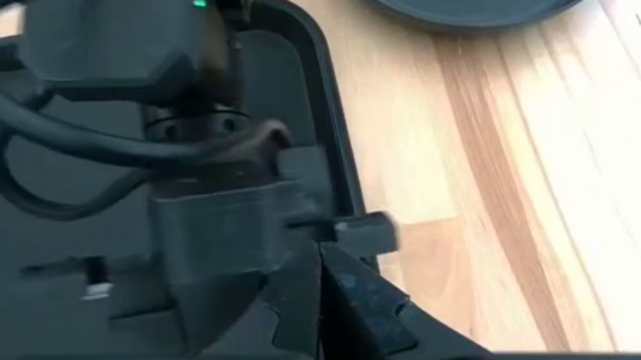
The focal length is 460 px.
Let me know the depth of the spot at pixel (631, 9). Roughly is fine.
Around 40 cm.
Of the spot at pixel (373, 328) and the spot at pixel (34, 221), which one is farther from the camera?
The spot at pixel (34, 221).
what's the real distance the spot at pixel (631, 9) to the spot at pixel (572, 175)
Roughly is fine.
Around 17 cm.
Has the spot at pixel (528, 118) got more than 46 cm of space between it and the camera?
No.
Say the depth of the spot at pixel (261, 114). Roughly is fine.
Around 36 cm.
What's the camera depth reading for the spot at pixel (572, 175)? Roughly is fine.
Around 35 cm.
